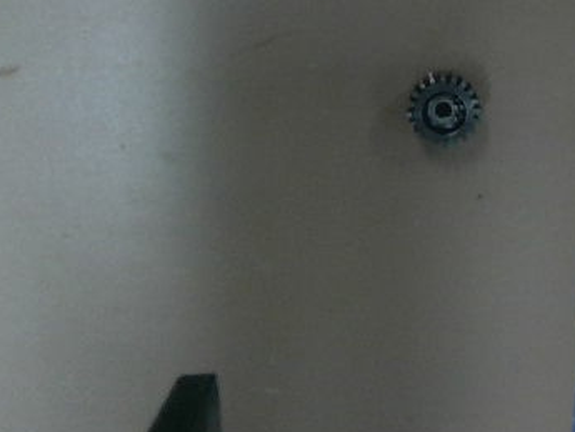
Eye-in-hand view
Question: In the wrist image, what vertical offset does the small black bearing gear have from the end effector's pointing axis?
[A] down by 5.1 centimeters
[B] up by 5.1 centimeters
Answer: B

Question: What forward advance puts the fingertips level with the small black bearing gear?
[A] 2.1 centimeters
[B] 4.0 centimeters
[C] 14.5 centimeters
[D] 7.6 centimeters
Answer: D

